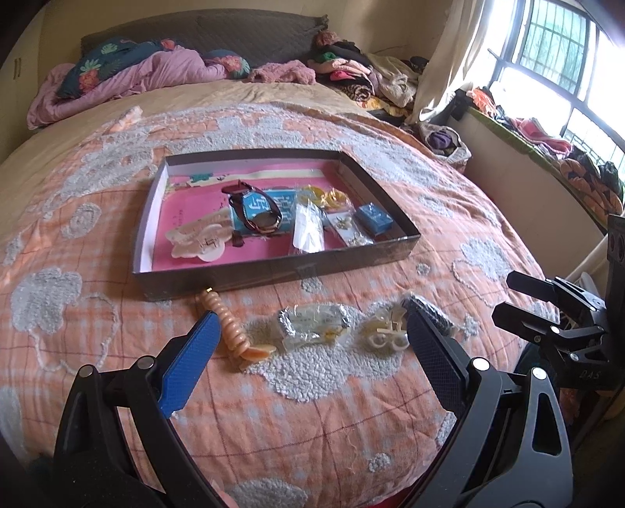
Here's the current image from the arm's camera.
Range to the point at (x=330, y=449)? No need to be exact.
Answer:
Approximately 14 centimeters.
Is the point at (x=252, y=315) nearer the camera than the point at (x=503, y=200), or is it the reverse?
Answer:
The point at (x=252, y=315) is closest.
For this image, determine the depth of the point at (x=395, y=210). No need to be exact.
Answer:
The point at (x=395, y=210) sits about 30 centimeters away.
Of the two, the point at (x=438, y=262) and the point at (x=478, y=133), which is closest to the camera?
Answer:
The point at (x=438, y=262) is nearer.
Based on this photo, what's the distance between the point at (x=252, y=315) and the point at (x=395, y=210)? No need to be exact.
Answer:
~22 centimeters
What is the depth value of the point at (x=205, y=377)? No need to be exact.
Answer:
Maybe 15 centimeters.
Give the 3D distance separating the point at (x=478, y=133) and the point at (x=205, y=377). No need to be exact.
Answer:
The distance is about 206 centimeters.
